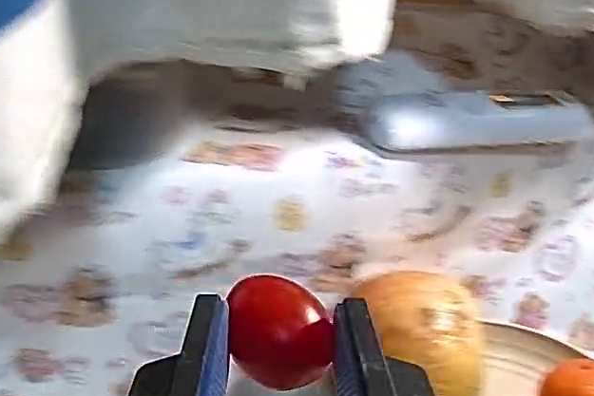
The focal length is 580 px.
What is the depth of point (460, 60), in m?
0.410
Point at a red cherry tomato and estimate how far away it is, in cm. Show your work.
Location: (278, 323)
Edges: (279, 277), (281, 390)
Span in the image = sqrt((281 - 279)**2 + (390 - 277)**2) = 113 px
Actual span ~ 2.5 cm
Depth = focal length * actual span / span in the image = 580 * 2.5 / 113 = 12.8 cm
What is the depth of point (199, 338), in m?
0.100
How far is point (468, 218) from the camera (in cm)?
32.3
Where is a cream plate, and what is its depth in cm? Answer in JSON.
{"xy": [516, 357], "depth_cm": 33.1}
